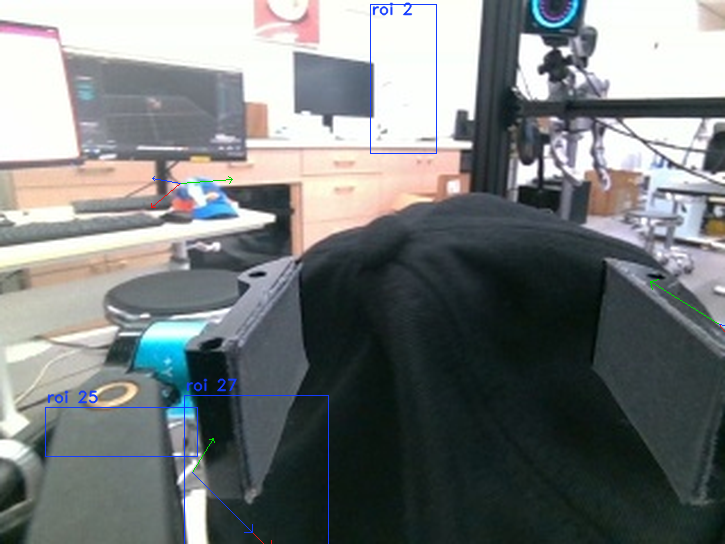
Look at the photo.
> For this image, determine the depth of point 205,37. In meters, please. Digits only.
2.9
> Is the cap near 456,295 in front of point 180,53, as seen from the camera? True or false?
True.
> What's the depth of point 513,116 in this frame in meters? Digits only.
1.3
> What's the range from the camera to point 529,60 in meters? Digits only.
1.3
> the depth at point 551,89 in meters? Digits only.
1.2
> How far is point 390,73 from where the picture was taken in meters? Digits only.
3.6
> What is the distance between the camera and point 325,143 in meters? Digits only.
2.9
